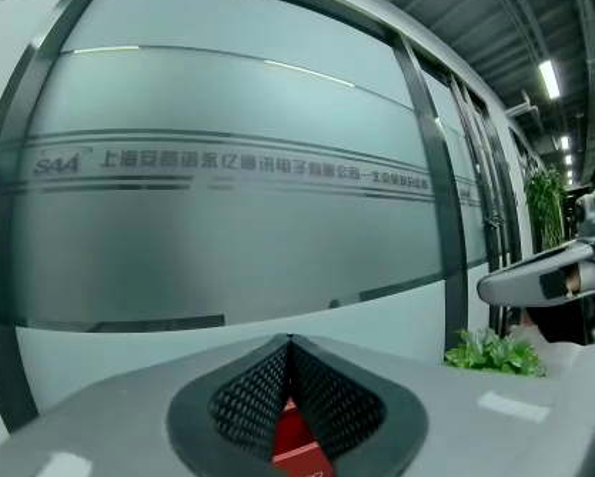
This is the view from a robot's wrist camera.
1. Tell me the distance from the viewpoint to the point at x=377, y=104.
1.057 meters or so.
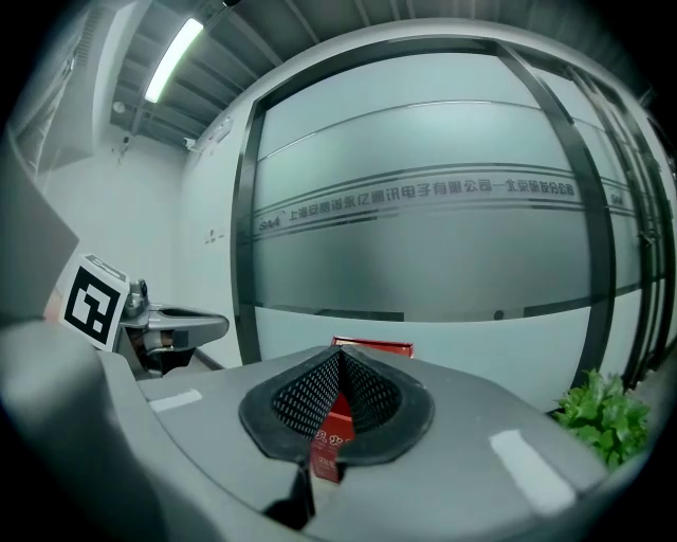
2. Tell me the distance from the viewpoint to the point at x=382, y=372.
0.071 meters or so.
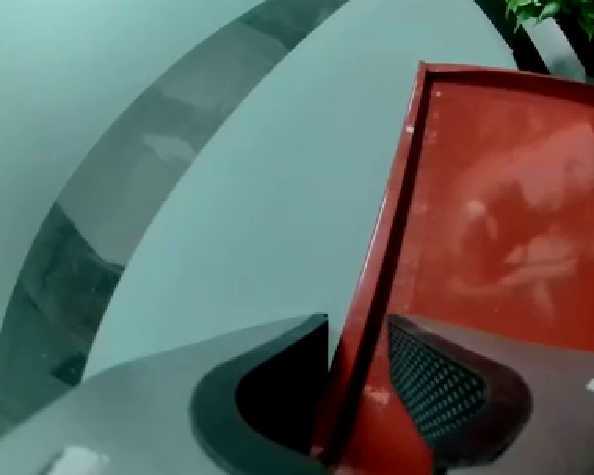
3. Tell me the distance from the viewpoint to the point at x=198, y=181.
0.105 meters or so.
